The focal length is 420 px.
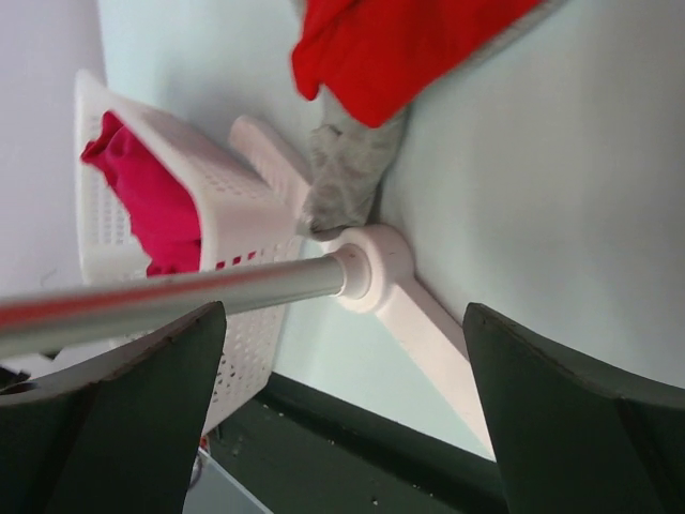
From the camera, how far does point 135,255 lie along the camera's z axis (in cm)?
52.6

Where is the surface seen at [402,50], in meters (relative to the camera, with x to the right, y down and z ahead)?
(0.025, -0.095, 0.189)

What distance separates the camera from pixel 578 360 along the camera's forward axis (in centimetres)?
9.1

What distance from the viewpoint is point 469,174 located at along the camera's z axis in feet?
0.743

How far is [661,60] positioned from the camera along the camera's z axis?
15.9 cm

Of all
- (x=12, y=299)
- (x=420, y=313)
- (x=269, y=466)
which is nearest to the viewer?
(x=12, y=299)

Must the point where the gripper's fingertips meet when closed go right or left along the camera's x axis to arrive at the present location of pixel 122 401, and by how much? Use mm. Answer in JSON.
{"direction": "left", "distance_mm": 43}

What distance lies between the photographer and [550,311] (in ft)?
0.678

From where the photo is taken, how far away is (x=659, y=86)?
6.32 inches

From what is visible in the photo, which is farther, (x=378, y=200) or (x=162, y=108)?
(x=162, y=108)

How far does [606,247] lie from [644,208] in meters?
0.022

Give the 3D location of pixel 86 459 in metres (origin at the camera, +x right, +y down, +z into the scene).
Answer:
(-0.045, 0.034, 0.071)

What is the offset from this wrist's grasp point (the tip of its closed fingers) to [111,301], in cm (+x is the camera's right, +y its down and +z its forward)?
(-9.2, 0.0, 1.5)

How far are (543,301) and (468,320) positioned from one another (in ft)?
0.275

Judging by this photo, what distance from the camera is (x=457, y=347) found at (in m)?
0.229

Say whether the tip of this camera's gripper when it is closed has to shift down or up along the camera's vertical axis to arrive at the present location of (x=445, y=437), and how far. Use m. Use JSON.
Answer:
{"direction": "down", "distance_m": 0.098}

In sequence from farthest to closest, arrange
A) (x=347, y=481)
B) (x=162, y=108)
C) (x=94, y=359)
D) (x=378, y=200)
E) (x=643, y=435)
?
(x=162, y=108), (x=347, y=481), (x=378, y=200), (x=94, y=359), (x=643, y=435)

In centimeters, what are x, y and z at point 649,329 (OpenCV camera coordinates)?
(13.0, 3.0, 17.8)

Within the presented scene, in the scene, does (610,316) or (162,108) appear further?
(162,108)

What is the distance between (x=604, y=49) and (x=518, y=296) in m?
0.117

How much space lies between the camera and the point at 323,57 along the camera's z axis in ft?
0.763

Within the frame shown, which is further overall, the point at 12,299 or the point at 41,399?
the point at 12,299

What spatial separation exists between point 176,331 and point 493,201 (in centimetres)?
17.0

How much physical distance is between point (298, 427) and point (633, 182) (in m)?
0.335

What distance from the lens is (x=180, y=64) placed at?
488 millimetres

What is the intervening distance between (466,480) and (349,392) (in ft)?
0.350

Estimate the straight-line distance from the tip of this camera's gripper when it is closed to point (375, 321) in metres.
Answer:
0.153
